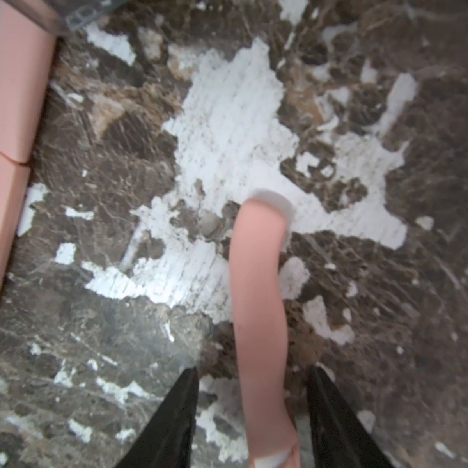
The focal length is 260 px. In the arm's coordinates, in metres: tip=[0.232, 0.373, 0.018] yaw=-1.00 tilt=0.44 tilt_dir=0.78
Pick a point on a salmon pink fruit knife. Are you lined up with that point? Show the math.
Salmon pink fruit knife: at (257, 292)
Where the gripper would land: (252, 384)
Error right in the image ≈ 0.002 m
Error up in the image ≈ 0.031 m
Image right, in the arm's axes = (cos(yaw), sin(yaw)) = (cos(-1.00), sin(-1.00)) = (0.540, -0.841)
Image up, in the arm's axes = (-sin(yaw), cos(yaw)) = (0.841, 0.540)
Move = error right * image right + error up * image up = 0.002 * (0.540, -0.841) + 0.031 * (0.841, 0.540) = (0.027, 0.015) m
Goal = tip + move = (0.232, 0.373) + (0.027, 0.015) = (0.259, 0.388) m
Distance to move = sqrt(0.027^2 + 0.015^2) = 0.031 m
Lined up (within 0.02 m)? 0.031 >= 0.02, so no
